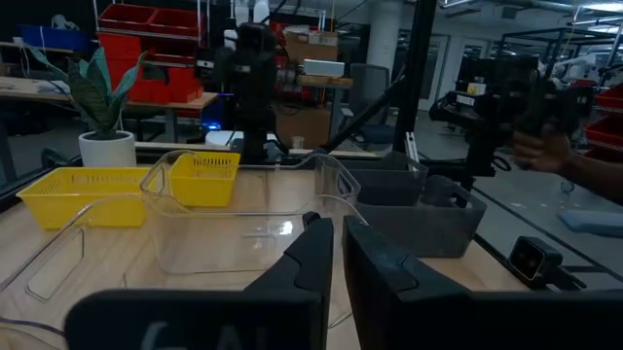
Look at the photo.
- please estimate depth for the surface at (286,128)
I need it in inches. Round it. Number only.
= 108
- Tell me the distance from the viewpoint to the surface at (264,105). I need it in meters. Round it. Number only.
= 0.65
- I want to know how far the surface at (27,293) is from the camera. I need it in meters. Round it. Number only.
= 0.33
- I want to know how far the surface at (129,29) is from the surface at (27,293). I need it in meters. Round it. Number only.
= 3.98
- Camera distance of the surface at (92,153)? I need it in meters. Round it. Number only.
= 0.62
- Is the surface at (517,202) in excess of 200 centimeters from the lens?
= Yes
